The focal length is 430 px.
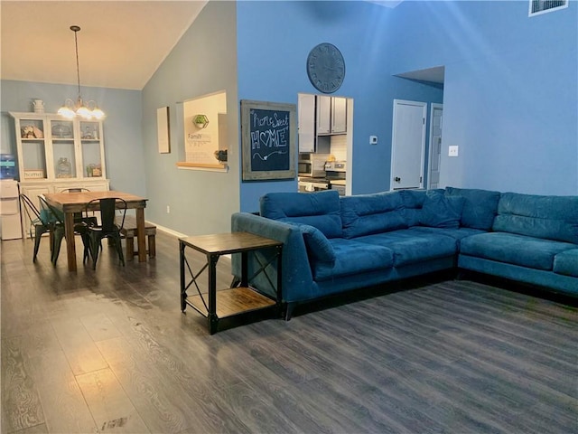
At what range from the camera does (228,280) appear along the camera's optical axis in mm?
4320

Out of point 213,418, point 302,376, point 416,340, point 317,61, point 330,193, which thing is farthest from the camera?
point 317,61

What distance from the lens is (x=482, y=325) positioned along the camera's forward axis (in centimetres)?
323

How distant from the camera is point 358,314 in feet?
11.3

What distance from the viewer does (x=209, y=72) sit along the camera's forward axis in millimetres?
5195

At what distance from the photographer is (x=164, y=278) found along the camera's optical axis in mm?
4414

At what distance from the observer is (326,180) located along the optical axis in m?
6.63

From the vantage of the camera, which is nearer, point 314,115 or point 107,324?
point 107,324

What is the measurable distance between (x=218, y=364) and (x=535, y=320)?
8.05 ft

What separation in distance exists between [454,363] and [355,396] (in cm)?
76

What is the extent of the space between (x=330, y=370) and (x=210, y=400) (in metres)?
0.72

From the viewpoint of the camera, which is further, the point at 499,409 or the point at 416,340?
the point at 416,340

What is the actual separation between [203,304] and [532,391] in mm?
2171

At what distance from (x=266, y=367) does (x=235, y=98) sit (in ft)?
10.0

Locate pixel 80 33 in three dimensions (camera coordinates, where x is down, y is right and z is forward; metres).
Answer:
(-2.34, -2.65, 5.45)

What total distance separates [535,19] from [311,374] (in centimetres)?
432

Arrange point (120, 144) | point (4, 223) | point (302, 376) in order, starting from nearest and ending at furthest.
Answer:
point (302, 376), point (4, 223), point (120, 144)

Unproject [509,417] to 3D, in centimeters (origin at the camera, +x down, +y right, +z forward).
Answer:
(98, 108, 210)

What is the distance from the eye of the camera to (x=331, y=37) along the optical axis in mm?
5277

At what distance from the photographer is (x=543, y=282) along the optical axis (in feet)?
12.1

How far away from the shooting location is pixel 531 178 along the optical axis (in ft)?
15.2

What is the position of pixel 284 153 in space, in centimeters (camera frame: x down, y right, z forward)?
(-75, -6, 501)
